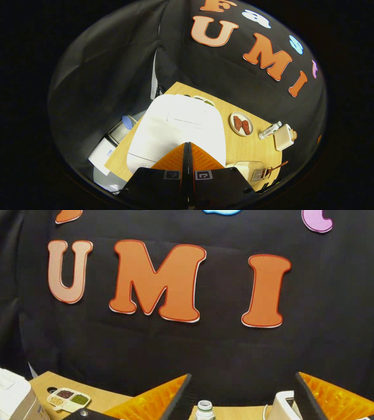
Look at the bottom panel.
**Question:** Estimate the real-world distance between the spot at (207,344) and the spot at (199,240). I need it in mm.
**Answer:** 444 millimetres.

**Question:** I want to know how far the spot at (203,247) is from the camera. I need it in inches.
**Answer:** 28.8 inches.

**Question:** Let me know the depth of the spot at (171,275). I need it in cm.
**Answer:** 76.1 centimetres.

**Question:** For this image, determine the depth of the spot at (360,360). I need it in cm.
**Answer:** 71.6 centimetres.

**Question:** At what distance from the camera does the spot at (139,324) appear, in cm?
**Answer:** 82.1 centimetres.

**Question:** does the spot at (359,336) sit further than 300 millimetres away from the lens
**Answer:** Yes.

